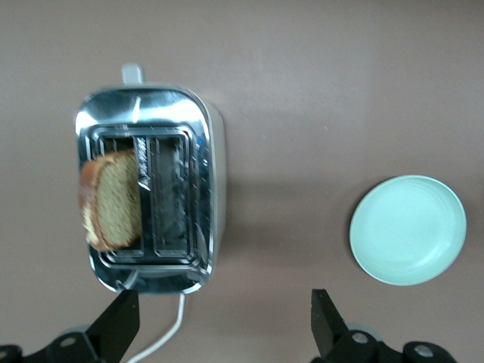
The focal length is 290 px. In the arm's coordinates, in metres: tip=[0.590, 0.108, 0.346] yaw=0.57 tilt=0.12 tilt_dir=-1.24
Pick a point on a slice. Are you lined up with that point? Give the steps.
Slice: pixel (110, 204)
Spot straight below the gripper: (244, 179)
Error right in the image ≈ -0.135 m
Error up in the image ≈ 0.015 m (measured parallel to the ground, though from here the point appears below the landing spot)
Image right, in the arm's axes = (cos(yaw), sin(yaw)) = (cos(0.57), sin(0.57)) = (0.842, 0.540)
Image up, in the arm's axes = (-sin(yaw), cos(yaw)) = (-0.540, 0.842)
Move = error right × image right + error up × image up = -0.135 × (0.842, 0.540) + 0.015 × (-0.540, 0.842) = (-0.122, -0.060) m
Target = tip + move = (0.590, 0.108) + (-0.122, -0.060) = (0.468, 0.048) m
Length of the move = √((-0.122)² + (-0.060)²) = 0.136 m
Lined up (within 0.02 m)? 0.136 ≥ 0.02, so no
